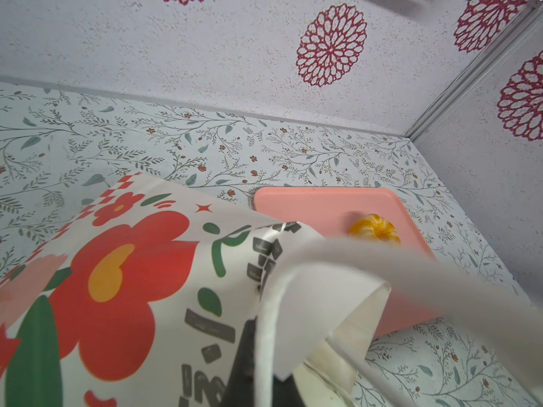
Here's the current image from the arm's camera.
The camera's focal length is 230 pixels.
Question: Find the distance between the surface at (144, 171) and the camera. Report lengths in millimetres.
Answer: ~389 mm

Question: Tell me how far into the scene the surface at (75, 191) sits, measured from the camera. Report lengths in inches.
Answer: ~13.0 in

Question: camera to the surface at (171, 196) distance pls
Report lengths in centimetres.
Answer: ~21.6 cm

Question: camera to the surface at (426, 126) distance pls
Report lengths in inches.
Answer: ~31.8 in

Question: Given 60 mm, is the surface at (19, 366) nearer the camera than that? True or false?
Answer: False

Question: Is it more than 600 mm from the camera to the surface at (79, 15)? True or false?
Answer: False

